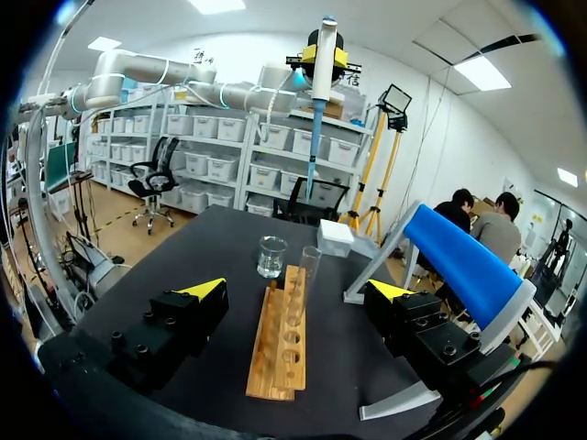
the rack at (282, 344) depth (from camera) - 8.0 inches
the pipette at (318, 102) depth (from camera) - 8.6 inches
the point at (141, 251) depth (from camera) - 51.1 inches
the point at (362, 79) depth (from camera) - 73.7 inches
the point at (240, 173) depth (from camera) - 73.7 inches
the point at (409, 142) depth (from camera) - 82.1 inches
